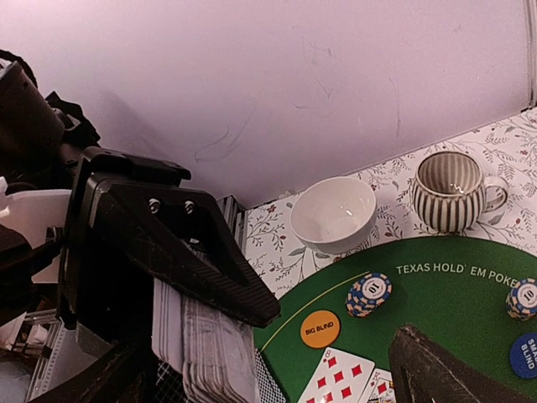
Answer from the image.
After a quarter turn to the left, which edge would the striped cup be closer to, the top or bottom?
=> top
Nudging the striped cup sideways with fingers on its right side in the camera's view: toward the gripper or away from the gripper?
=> toward the gripper
